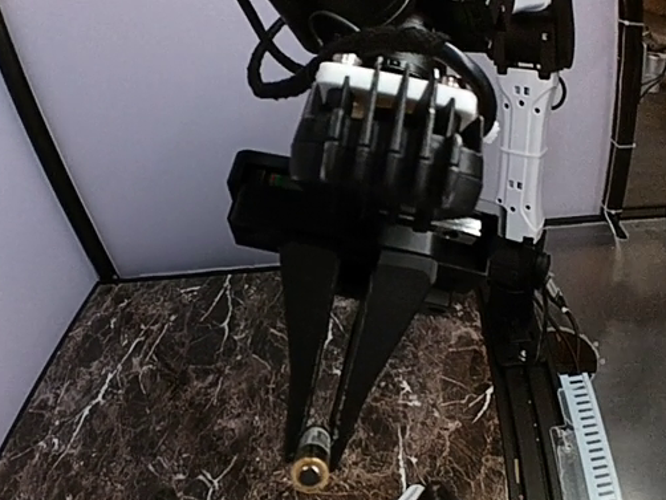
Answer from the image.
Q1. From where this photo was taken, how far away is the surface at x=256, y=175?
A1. 16 cm.

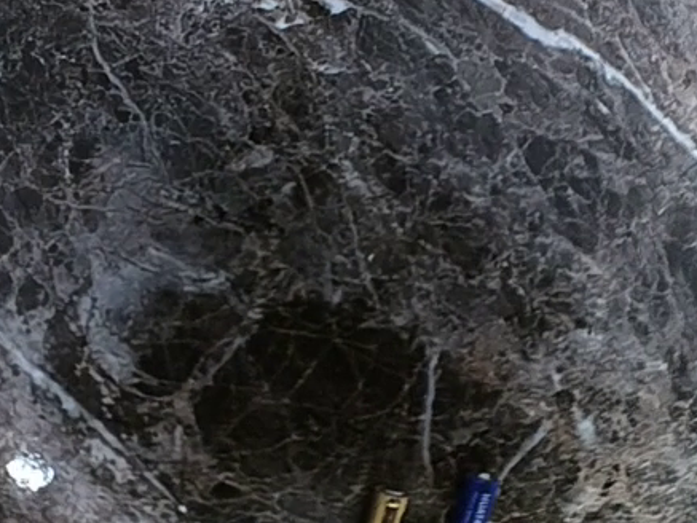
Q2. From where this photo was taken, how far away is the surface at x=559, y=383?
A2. 15 cm.

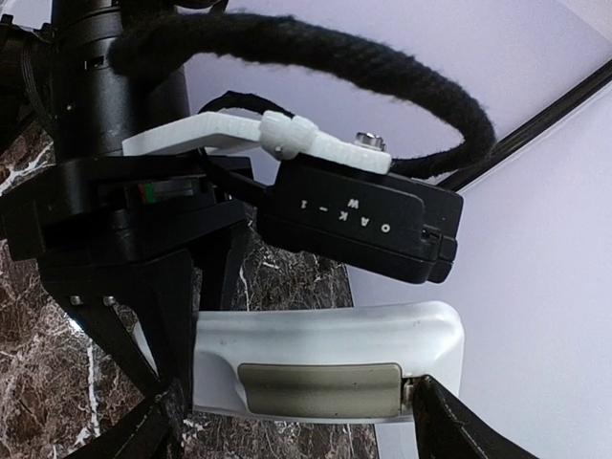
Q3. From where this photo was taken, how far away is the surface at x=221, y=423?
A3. 33 cm.

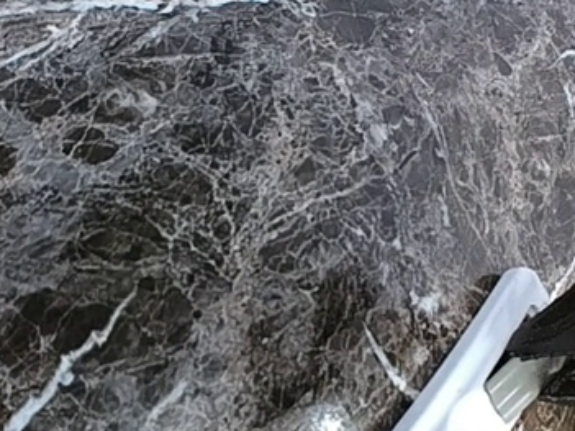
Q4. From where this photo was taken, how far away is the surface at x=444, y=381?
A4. 22 cm.

